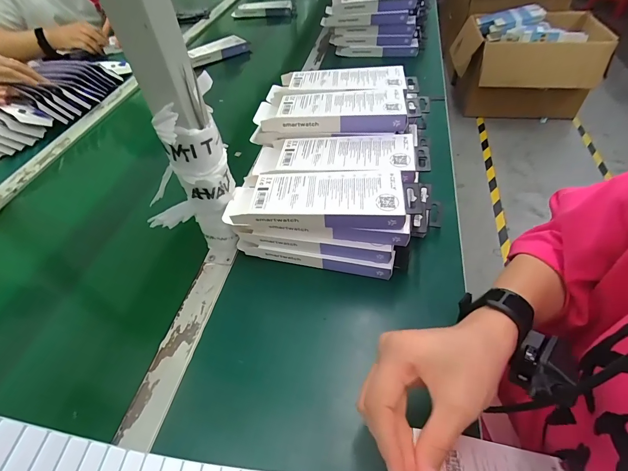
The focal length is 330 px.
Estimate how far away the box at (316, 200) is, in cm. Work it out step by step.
Opposite edges: (231, 202), (426, 202)
Real size ≈ 22.7 cm
Size in the image = 426 - 231 = 195 px
Distance from the camera = focal length · real size / size in the image = 330 · 22.7 / 195 = 38.4 cm
